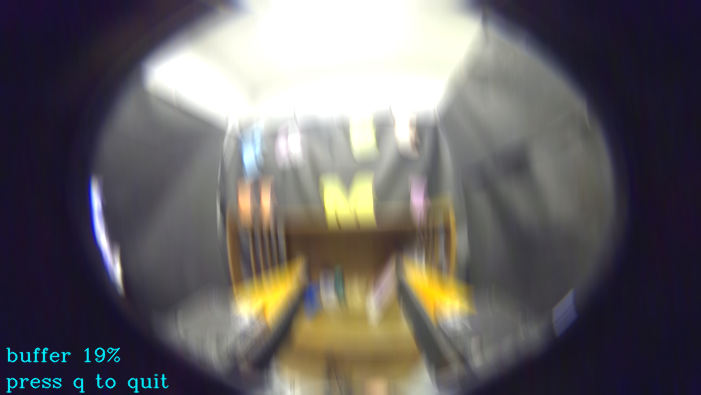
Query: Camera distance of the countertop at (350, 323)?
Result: 43.3 centimeters.
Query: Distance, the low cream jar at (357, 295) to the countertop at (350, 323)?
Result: About 15.8 centimeters, straight-line.
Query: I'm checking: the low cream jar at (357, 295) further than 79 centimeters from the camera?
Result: No.
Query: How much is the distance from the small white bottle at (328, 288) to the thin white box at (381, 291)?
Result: I get 25.8 centimeters.
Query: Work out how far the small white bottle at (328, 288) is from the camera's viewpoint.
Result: Its depth is about 64.4 centimeters.
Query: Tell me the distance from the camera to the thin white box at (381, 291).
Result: I'd say 50.5 centimeters.
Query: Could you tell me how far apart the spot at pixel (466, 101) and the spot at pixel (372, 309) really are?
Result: I get 148.7 centimeters.
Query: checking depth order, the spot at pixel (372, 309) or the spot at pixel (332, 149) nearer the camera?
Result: The spot at pixel (372, 309) is nearer the lens.
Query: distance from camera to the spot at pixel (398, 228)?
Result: 69.0 centimeters.
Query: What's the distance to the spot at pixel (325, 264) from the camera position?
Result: Its depth is about 70.3 centimeters.
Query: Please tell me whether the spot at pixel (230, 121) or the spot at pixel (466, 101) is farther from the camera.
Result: The farther one is the spot at pixel (230, 121).
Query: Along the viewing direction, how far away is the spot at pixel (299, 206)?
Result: Close to 114.3 centimeters.
